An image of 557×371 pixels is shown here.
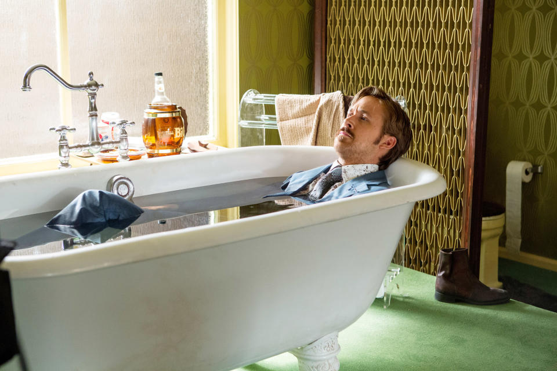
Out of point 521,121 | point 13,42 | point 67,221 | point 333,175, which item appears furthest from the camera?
point 521,121

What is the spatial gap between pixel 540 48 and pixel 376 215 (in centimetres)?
184

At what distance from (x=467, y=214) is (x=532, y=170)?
2.26 ft

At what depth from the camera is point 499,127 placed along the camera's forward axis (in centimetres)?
320

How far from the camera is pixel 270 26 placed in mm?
3318

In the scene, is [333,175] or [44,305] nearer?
[44,305]

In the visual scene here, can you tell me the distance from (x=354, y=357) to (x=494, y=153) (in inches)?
67.5

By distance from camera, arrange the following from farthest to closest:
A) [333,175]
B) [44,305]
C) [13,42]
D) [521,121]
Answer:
[521,121] > [13,42] > [333,175] > [44,305]

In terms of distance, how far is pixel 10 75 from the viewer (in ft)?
8.59

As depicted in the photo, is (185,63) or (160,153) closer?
(160,153)

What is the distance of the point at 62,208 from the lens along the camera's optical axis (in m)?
1.91

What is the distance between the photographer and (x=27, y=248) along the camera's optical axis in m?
1.62

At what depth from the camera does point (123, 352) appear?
4.23ft

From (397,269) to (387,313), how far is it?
179 mm

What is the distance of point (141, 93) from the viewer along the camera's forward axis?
3.03 m

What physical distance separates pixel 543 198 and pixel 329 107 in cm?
131

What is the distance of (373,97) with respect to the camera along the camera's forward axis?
2098 millimetres

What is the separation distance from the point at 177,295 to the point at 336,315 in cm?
54

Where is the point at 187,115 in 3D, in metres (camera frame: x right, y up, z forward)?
(-0.49, 0.38, 3.29)

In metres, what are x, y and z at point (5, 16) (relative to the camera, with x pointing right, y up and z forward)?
(-1.15, 0.71, 2.56)

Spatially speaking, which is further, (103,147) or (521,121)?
(521,121)

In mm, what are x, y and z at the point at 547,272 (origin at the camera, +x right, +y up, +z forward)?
(1355, -440, 3061)

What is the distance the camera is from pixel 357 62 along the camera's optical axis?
3.12 m
